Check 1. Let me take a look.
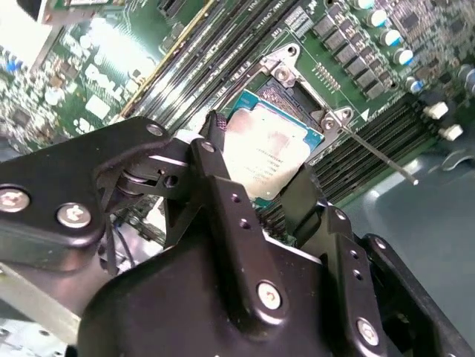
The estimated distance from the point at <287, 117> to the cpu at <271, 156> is 0.021 meters.
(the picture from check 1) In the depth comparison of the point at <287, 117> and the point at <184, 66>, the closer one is the point at <287, 117>.
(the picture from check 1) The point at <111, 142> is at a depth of 0.090 meters.
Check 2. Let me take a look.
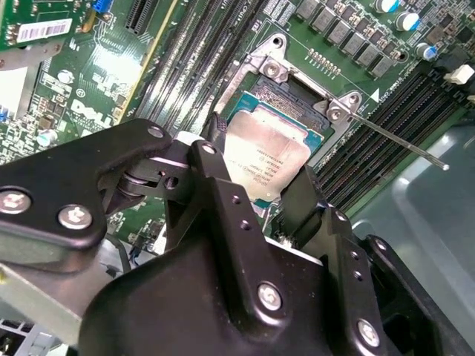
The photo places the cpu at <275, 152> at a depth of 0.149 meters.
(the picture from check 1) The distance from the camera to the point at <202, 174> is 0.098 meters.
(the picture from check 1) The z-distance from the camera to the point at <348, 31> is 0.170 meters.
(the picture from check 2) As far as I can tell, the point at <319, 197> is 0.133 meters from the camera.
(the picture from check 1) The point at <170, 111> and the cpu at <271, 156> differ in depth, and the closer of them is the cpu at <271, 156>.
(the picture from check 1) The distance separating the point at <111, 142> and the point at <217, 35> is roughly 0.113 meters.
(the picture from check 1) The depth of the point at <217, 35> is 0.173 meters.
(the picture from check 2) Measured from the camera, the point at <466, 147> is 0.171 meters away.
